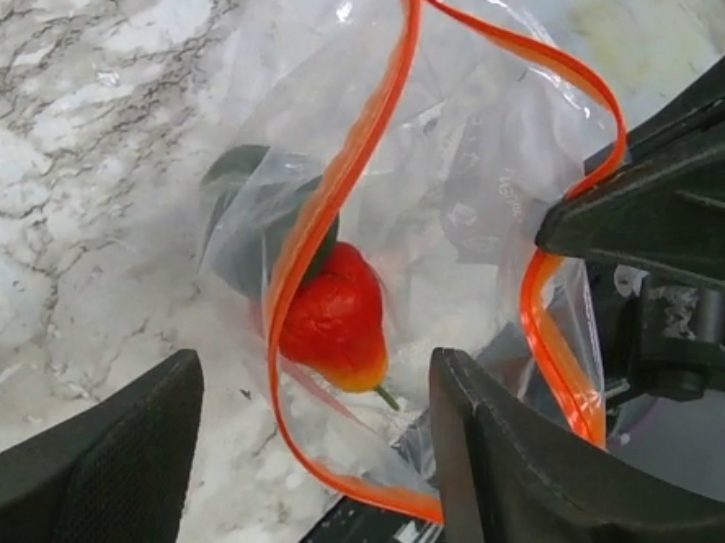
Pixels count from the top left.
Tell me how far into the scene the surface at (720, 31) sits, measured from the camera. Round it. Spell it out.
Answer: fifty-four centimetres
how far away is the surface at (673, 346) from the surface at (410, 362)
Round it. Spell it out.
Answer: seventeen centimetres
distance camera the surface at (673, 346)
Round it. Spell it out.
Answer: forty-six centimetres
